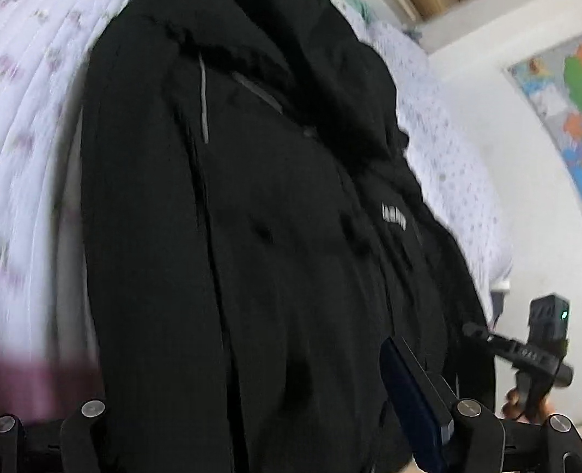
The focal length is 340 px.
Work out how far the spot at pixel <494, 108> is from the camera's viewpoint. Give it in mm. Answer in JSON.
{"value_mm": 1077}
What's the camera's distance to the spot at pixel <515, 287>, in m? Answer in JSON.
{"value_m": 0.978}
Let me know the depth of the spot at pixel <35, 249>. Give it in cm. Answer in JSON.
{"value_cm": 9.4}
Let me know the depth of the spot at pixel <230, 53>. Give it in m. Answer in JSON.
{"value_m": 0.206}
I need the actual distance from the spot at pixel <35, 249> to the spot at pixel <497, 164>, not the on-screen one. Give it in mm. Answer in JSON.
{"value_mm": 1321}
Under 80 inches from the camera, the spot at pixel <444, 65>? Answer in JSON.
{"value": true}
